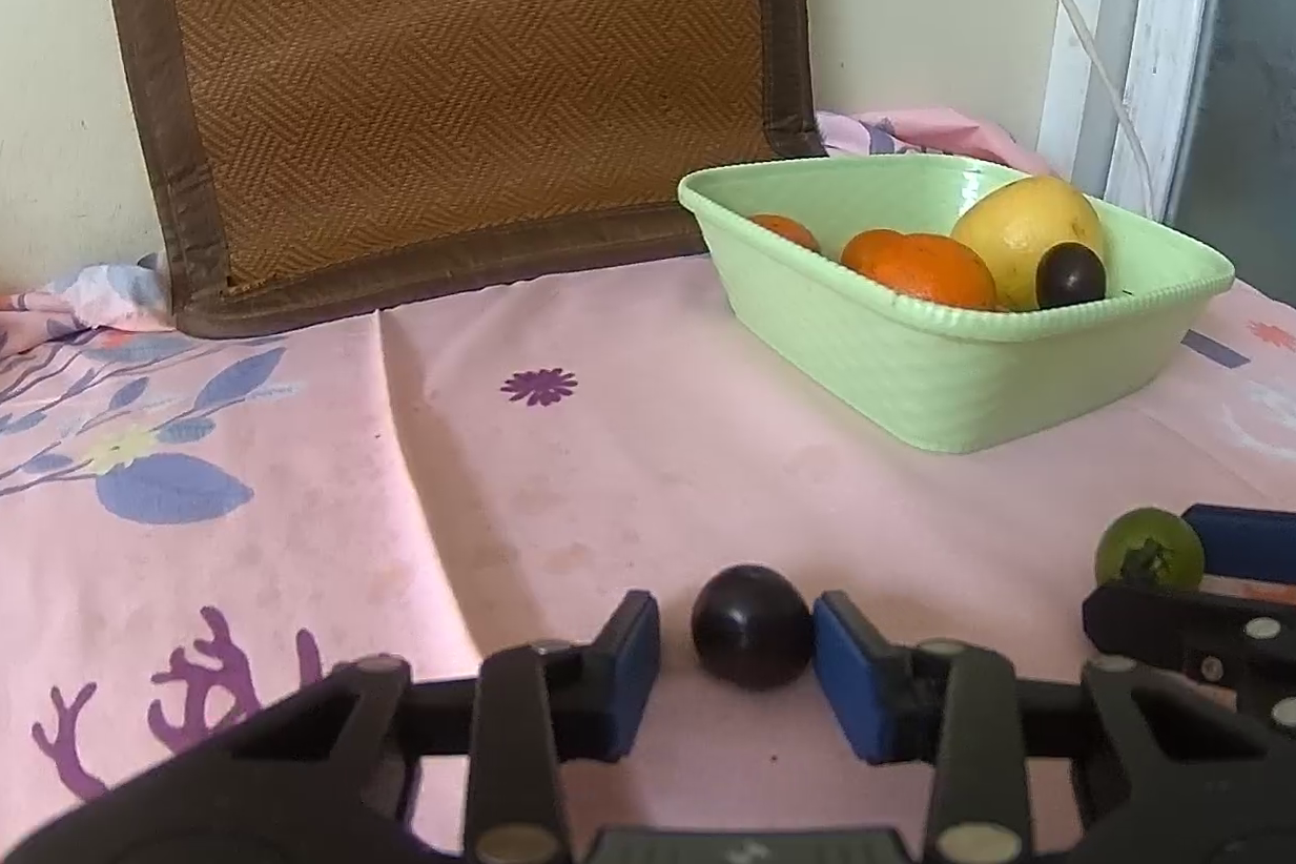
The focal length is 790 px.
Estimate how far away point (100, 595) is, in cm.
15.5
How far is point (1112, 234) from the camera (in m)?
0.304
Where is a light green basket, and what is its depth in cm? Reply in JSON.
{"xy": [940, 377], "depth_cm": 20.7}
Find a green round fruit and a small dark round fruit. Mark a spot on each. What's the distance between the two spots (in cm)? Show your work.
Green round fruit: at (1150, 543), depth ≈ 16.4 cm
Small dark round fruit: at (754, 629), depth ≈ 14.5 cm
Gap in the image plane ≈ 9.3 cm
Depth gap = 16.4 - 14.5 = 1.9 cm
Distance = √(gap in the image plane² + depth gap²) = √(9.3² + 1.9²) = 9.5 cm
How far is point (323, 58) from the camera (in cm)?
32.2
